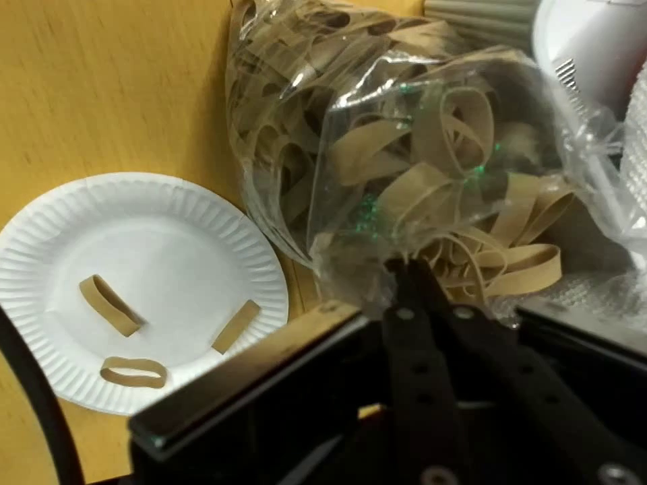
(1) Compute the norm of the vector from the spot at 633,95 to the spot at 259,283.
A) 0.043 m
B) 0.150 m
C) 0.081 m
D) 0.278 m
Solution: D)
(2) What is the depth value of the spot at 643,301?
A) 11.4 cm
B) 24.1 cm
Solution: B)
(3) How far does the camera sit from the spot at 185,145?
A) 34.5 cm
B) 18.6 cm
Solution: A)
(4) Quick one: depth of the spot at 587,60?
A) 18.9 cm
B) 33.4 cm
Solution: B)
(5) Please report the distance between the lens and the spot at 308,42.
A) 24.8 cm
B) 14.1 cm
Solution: A)
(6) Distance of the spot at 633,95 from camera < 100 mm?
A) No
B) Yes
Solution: A)
